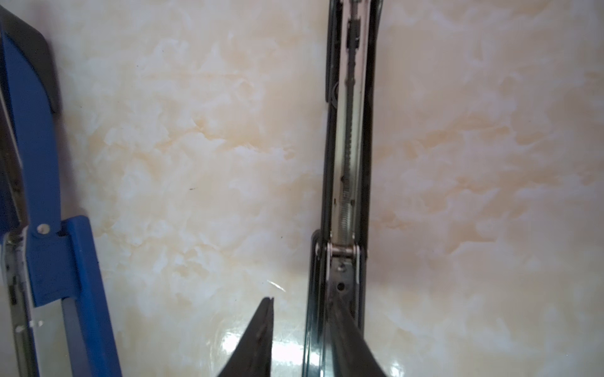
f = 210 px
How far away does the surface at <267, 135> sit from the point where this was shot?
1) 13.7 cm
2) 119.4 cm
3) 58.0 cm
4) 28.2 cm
1) 13.7 cm

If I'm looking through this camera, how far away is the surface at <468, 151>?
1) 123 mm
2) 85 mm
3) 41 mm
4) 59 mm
1) 123 mm

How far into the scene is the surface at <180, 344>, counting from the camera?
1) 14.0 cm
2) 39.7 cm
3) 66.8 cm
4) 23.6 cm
1) 14.0 cm

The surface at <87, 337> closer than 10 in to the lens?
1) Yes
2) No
1) Yes

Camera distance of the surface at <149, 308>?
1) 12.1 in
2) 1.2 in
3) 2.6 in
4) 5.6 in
4) 5.6 in

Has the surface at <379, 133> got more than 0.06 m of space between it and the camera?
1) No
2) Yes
2) Yes

